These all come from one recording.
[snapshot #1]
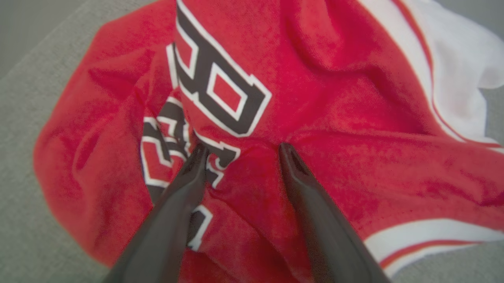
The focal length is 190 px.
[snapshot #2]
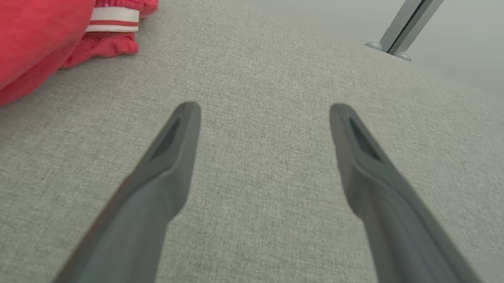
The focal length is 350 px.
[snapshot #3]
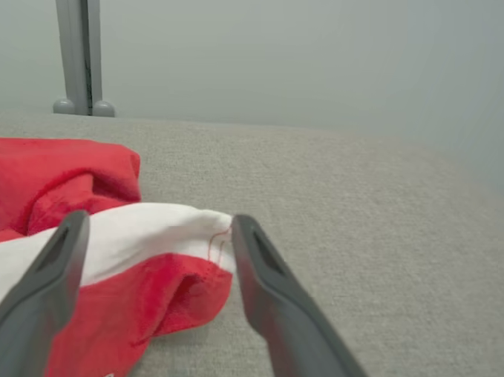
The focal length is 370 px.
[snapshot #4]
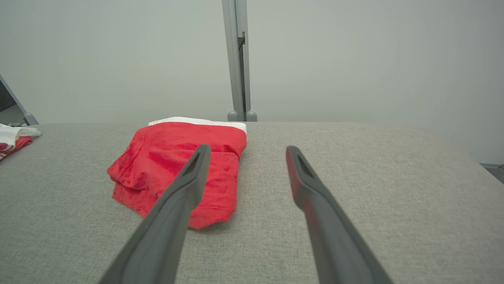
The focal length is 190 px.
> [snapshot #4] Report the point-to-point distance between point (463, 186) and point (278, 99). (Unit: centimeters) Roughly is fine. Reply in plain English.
I get 49 centimeters.
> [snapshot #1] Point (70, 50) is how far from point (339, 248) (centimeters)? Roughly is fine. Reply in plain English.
Straight line: 17 centimeters.
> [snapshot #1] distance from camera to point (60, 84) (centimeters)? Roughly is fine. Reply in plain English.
Somewhere near 11 centimeters.
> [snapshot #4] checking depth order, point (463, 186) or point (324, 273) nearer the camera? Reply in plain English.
The closer one is point (324, 273).
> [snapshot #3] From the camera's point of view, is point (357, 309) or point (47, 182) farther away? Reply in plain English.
Farther: point (357, 309)
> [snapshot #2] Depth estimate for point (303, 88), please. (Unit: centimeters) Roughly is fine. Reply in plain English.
29 centimeters, roughly.
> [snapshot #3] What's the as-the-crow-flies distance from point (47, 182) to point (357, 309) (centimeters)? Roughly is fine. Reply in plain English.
17 centimeters or so.
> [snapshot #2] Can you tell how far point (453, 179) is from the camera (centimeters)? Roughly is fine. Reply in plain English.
The camera is 27 centimeters from point (453, 179).
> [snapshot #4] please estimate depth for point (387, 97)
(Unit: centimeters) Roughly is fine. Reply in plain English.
I'd estimate 59 centimeters.
